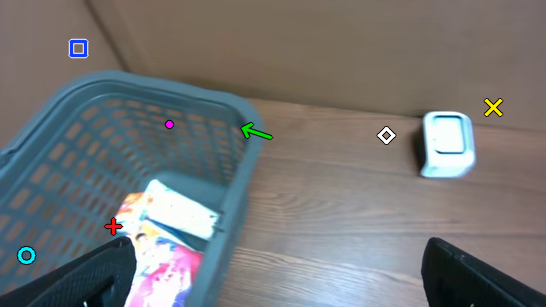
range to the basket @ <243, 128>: 36.4 cm
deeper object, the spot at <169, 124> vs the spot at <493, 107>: the spot at <493, 107>
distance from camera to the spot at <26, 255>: 37.3 cm
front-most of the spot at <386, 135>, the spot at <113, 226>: the spot at <113, 226>
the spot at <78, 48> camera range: 65.0 cm
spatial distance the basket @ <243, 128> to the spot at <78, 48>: 55.5 cm
